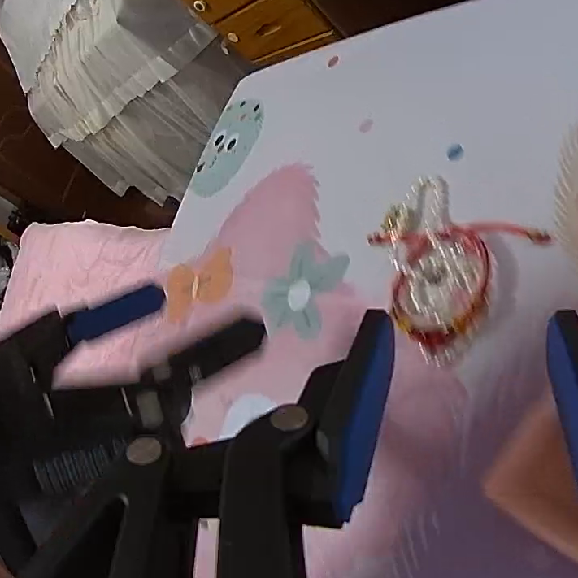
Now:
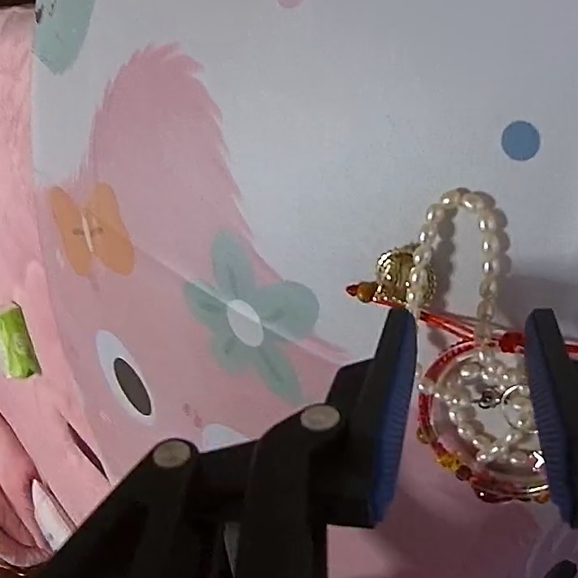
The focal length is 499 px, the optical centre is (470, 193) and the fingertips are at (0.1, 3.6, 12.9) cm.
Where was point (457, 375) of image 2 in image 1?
[418, 267]
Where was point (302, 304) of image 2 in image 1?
[338, 266]
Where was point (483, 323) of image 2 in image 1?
[434, 230]
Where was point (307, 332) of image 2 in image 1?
[338, 282]
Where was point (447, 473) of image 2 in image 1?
[404, 336]
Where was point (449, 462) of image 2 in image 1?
[407, 324]
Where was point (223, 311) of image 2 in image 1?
[285, 295]
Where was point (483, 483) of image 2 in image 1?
[426, 333]
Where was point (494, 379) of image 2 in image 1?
[440, 261]
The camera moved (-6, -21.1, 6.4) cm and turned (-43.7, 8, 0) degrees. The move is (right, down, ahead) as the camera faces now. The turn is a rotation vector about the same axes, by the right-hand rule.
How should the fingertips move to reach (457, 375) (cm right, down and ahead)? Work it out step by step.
Match in image 1: (418, 267)
Lens distortion: small
With the camera's turn undone = (418, 267) rotated by (43.7, -8, 0) degrees = (323, -165)
Shift in y = -165 - 375 = -540 px
Pixels from centre = -165 - 193 = -358 px
Depth = (focal length · move down - pixels from centre · move ahead) / shift = (499 · (-21.1) - (-358) · 6.4) / (-540) = (-10528.9 - (-2291.2)) / (-540) = -8237.7 / (-540) = 15.3 cm
Right of the camera ≈ -0.4 cm
Down from the camera ≈ 5.8 cm
From the fingertips = (right, down, depth) - fingertips = (-0.4, 5.8, 15.3) - (0.1, 3.6, 12.9) = (-0.5, 2.2, 2.4) cm
Would closing now pinch that exact spot? no
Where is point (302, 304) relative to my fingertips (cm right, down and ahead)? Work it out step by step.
Match in image 1: (338, 266)
Lens distortion: large, but it mostly cancels out here
With the camera's turn undone = (338, 266) rotated by (43.7, -8, 0) degrees = (217, -171)
Shift in y = -171 - 304 = -475 px
Pixels from centre = -171 - 193 = -364 px
Depth = (focal length · move down - pixels from centre · move ahead) / shift = (499 · (-21.1) - (-364) · 6.4) / (-475) = (-10528.9 - (-2329.6)) / (-475) = -8199.3 / (-475) = 17.3 cm
Right of the camera ≈ -6.2 cm
Down from the camera ≈ 4.1 cm
From the fingertips = (right, down, depth) - fingertips = (-6.2, 4.1, 17.3) - (0.1, 3.6, 12.9) = (-6.3, 0.5, 4.4) cm
Would closing now pinch that exact spot? no
